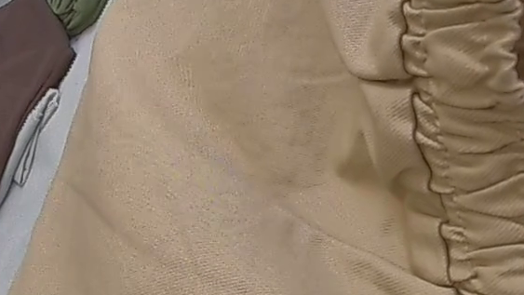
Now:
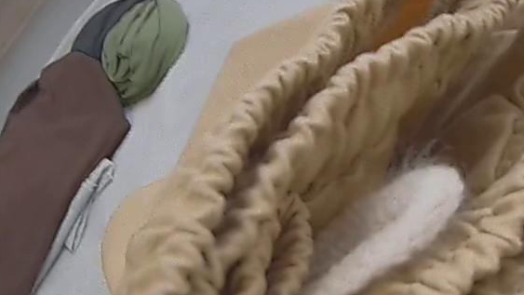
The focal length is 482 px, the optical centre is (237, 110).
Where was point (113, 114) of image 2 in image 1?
[57, 45]
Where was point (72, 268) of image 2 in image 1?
[20, 200]
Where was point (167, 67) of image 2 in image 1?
out of view
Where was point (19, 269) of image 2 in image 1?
out of view
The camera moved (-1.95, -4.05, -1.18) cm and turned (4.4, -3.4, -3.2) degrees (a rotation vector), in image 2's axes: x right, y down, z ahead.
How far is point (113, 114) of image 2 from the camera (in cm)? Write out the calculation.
Match in image 1: (57, 45)
Lens distortion: too large to triangulate
Depth by eye ≈ 46.5 cm
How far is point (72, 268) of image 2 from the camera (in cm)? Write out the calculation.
Match in image 1: (20, 200)
Lens distortion: too large to triangulate
Depth by eye ≈ 38.2 cm
